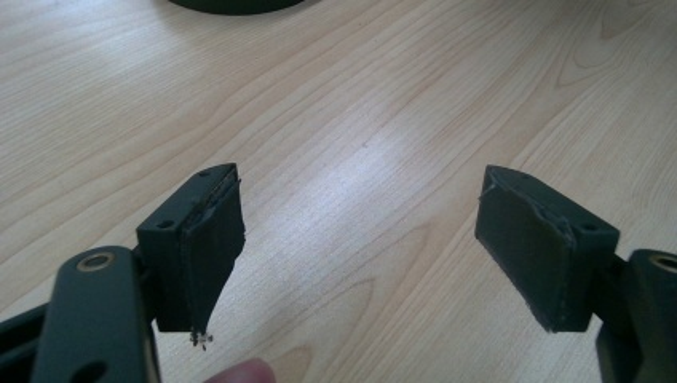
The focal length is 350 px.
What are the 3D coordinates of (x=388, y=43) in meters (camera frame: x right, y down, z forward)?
(0.034, -0.097, 0.227)

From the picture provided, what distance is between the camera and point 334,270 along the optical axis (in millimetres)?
155

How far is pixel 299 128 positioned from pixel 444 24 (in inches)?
5.38

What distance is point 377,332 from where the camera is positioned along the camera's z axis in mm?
145

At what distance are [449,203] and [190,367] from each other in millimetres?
137

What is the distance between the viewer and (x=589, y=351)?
0.148 meters

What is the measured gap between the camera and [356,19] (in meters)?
0.235

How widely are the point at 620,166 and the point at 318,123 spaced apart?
174mm

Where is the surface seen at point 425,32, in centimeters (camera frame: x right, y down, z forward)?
(6.1, -10.8, 23.5)

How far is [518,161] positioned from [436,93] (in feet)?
0.203

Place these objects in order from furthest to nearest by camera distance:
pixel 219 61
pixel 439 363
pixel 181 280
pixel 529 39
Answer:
pixel 529 39
pixel 219 61
pixel 439 363
pixel 181 280

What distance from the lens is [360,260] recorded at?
15.8 centimetres

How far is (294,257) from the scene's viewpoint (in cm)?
15.7

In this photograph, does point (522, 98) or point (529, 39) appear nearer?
point (522, 98)

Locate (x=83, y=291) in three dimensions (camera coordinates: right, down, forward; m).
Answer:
(-0.046, 0.018, 0.062)

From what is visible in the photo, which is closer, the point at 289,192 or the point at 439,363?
the point at 439,363

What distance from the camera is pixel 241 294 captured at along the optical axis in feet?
0.484

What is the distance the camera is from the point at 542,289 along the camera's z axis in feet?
0.260

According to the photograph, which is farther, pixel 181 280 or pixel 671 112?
pixel 671 112

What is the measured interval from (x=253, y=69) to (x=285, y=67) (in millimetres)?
19

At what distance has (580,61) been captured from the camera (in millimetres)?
236

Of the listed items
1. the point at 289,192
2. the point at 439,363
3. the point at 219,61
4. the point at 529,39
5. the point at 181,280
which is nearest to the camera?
the point at 181,280

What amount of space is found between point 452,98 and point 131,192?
184 millimetres
